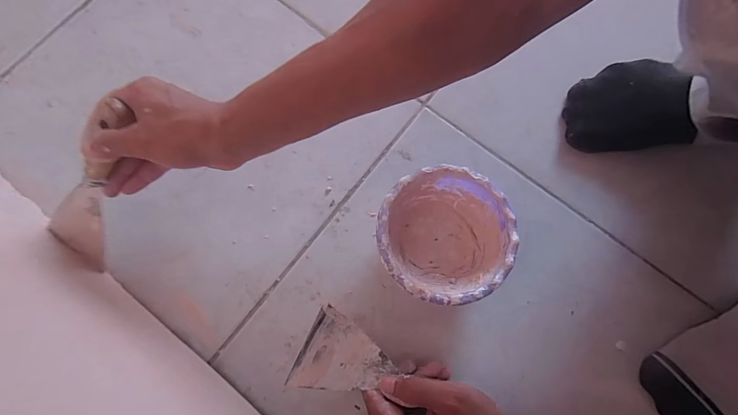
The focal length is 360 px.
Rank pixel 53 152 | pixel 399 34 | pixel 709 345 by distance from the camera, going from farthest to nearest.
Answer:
pixel 53 152
pixel 709 345
pixel 399 34

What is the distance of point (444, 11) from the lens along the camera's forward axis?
243mm

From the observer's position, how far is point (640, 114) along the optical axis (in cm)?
38.6

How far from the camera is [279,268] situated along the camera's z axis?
38.2cm

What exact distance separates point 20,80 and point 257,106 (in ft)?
1.168

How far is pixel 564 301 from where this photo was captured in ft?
1.244

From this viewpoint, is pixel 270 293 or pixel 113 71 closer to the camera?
pixel 270 293

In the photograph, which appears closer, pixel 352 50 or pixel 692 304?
pixel 352 50

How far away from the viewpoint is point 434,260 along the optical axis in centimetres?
38.3

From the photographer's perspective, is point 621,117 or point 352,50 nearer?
point 352,50

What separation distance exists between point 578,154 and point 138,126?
0.433 m

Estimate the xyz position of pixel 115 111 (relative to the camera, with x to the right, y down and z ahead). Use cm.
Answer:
(-20.1, -7.6, 28.9)

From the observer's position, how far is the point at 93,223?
34.2 cm

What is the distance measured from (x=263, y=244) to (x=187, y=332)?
0.115m

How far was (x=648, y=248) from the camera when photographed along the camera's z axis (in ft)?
1.296

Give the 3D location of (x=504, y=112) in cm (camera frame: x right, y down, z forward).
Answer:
(15.9, -11.1, 42.7)

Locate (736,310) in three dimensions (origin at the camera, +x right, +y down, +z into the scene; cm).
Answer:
(36.2, 10.2, 35.7)

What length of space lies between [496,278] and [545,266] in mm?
95

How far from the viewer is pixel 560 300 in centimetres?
37.9

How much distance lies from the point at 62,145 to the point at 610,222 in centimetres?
61.4

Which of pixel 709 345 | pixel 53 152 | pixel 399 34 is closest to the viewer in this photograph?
pixel 399 34

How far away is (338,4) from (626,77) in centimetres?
34.2

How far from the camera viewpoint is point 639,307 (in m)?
0.379
